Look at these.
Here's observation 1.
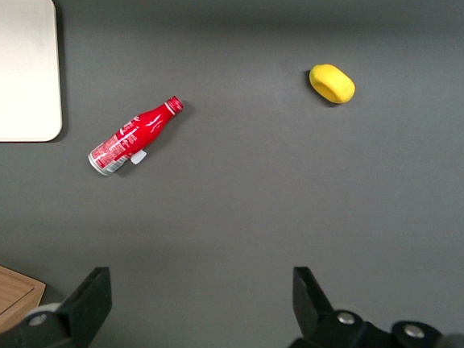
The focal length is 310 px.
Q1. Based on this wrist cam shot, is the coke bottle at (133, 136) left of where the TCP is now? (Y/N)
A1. Y

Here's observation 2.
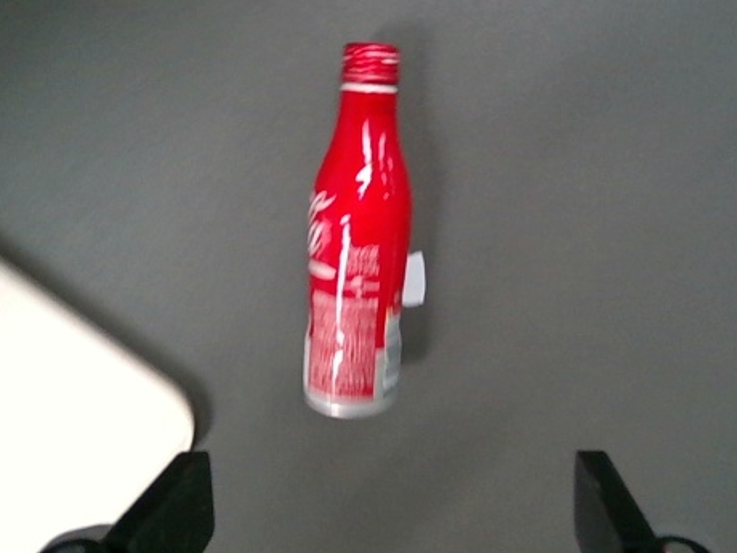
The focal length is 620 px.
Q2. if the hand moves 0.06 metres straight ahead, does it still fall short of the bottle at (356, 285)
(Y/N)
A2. Y

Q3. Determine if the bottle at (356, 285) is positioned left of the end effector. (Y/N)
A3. Y

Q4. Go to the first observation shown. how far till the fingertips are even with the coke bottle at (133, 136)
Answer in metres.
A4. 0.388

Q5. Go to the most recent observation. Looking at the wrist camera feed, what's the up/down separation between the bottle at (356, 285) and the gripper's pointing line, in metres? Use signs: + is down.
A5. -0.018

